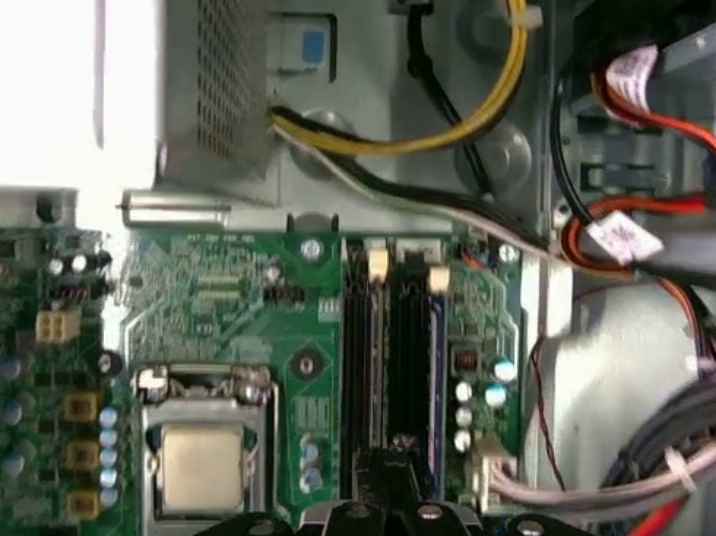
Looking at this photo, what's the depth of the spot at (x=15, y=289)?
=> Approximately 213 mm.
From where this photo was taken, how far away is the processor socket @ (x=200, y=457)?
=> Approximately 215 mm.
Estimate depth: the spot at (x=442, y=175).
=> Approximately 227 mm.
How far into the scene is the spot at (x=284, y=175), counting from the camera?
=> Approximately 225 mm.
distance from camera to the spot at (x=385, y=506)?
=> Approximately 122 mm.
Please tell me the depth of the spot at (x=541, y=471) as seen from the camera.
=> Approximately 238 mm.
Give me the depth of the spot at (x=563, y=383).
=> Approximately 242 mm.
